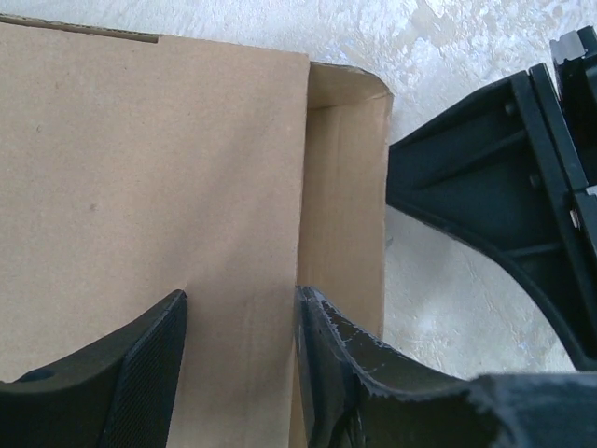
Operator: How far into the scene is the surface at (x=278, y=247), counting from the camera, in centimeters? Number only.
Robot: 15.0
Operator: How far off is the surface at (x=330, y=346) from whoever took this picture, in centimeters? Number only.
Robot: 9.1
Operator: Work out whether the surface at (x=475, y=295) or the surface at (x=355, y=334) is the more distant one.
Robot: surface at (x=475, y=295)
